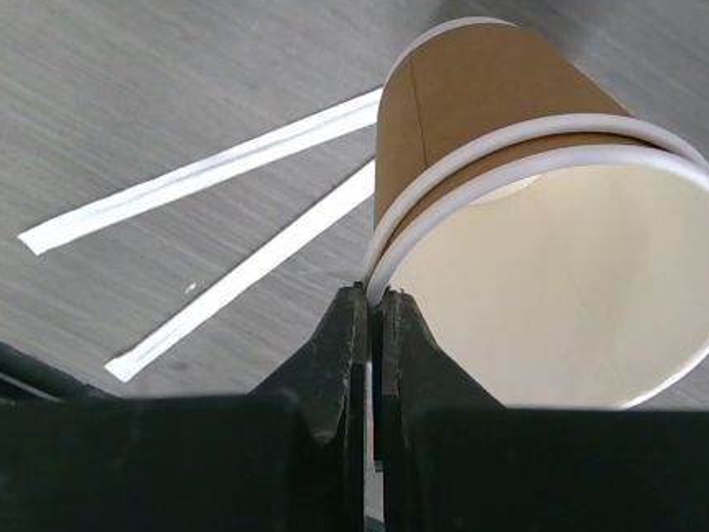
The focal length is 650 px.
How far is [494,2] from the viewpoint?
245 millimetres

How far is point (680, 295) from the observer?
0.516ft

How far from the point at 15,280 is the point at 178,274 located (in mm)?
91

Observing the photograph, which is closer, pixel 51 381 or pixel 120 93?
pixel 120 93

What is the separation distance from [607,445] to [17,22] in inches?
12.19

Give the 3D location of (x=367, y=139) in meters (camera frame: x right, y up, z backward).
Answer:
(0.006, 0.056, -0.282)

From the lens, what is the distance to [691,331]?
0.510 ft

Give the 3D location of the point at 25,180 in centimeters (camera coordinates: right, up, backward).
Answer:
(-15.8, 4.2, -31.6)

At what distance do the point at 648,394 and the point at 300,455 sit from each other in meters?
0.145

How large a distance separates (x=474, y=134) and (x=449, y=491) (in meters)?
0.105

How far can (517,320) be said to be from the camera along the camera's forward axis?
7.29 inches

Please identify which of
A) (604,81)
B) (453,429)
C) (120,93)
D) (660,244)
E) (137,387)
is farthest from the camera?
(137,387)

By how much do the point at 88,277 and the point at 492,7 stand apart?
24.0 centimetres

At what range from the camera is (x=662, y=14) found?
0.782 feet

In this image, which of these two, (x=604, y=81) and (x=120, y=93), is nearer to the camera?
(x=604, y=81)

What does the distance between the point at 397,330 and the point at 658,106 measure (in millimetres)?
202

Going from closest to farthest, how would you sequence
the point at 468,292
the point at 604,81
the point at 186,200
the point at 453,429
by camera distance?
the point at 453,429
the point at 468,292
the point at 604,81
the point at 186,200

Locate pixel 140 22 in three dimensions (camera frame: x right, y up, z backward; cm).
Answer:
(-8.9, 10.2, -26.8)

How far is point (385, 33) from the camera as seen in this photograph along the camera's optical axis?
10.12 inches

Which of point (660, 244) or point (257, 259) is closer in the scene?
point (660, 244)

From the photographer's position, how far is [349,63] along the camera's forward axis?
0.871ft

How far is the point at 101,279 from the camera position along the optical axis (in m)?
0.341

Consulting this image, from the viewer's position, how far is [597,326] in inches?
6.94
